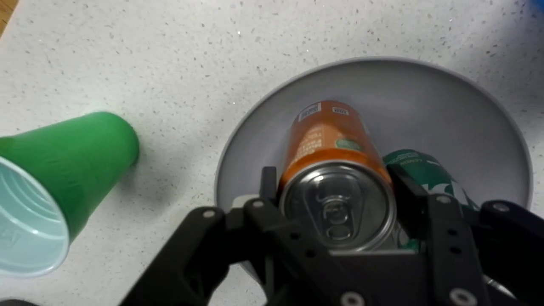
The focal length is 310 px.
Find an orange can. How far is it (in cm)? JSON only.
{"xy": [337, 196], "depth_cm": 14.6}
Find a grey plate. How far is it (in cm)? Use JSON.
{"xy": [426, 109], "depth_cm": 24.0}
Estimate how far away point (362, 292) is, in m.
0.073
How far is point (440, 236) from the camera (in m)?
0.095
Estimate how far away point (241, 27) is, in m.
0.233
